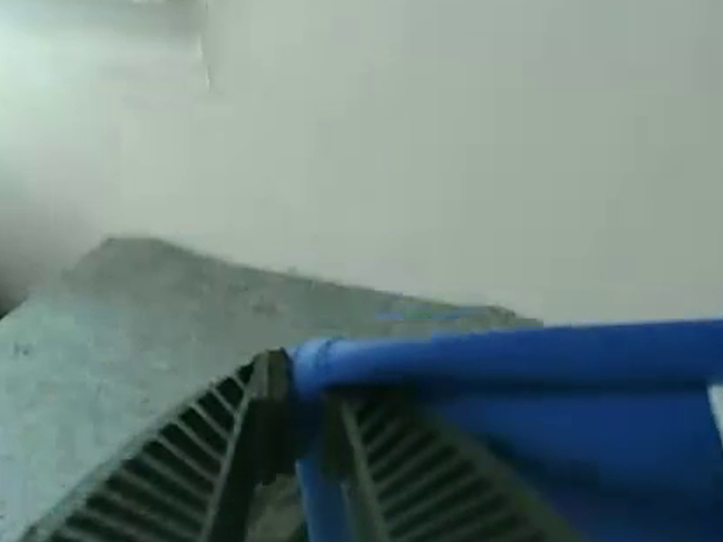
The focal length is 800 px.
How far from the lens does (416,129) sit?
0.58m

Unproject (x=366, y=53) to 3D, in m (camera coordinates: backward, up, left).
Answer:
(-0.559, 0.153, -0.004)

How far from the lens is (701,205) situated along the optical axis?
0.54m

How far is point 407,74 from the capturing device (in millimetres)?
557

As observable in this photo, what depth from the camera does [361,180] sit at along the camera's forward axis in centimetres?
62.1

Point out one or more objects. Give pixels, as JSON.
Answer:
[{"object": "blue shirt", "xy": [628, 500]}]

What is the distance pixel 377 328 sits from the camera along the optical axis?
1.990 feet

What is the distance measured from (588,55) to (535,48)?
0.109 feet

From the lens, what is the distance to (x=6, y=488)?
1.388 ft

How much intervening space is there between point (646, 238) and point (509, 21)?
0.590 ft

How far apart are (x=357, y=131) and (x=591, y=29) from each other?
0.18 meters

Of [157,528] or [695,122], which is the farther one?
[695,122]

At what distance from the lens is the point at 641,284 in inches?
23.22

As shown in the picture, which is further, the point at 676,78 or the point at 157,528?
the point at 676,78

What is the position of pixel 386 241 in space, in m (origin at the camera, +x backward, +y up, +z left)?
(-0.646, 0.023, -0.020)

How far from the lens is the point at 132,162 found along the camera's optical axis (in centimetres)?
69.6

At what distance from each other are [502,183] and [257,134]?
196mm
